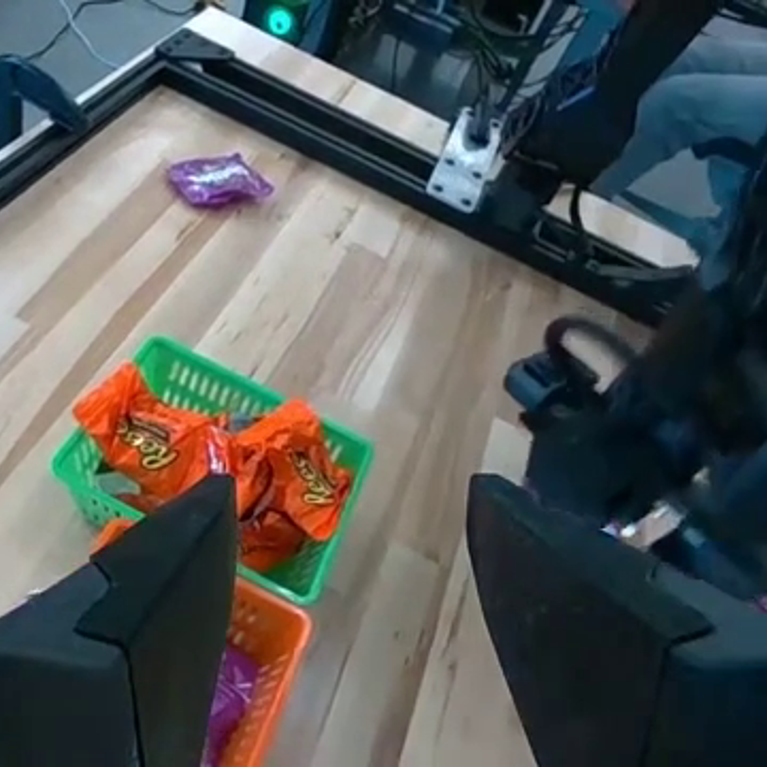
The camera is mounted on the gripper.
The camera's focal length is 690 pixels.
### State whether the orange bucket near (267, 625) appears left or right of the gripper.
I'm going with left.

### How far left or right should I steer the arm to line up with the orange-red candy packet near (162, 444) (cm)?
I'd say 8.4 centimeters to the left.

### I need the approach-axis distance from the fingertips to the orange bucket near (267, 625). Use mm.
190 millimeters more.

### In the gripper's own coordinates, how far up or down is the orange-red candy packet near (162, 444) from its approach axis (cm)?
You'd move 10.0 centimeters down.

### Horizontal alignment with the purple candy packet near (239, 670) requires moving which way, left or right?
Pretty sure it's left.

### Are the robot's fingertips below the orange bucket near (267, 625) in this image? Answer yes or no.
No.

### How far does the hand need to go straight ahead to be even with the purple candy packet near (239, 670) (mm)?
Around 188 millimeters forward.

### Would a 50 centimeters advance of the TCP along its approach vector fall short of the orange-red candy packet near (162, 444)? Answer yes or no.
No

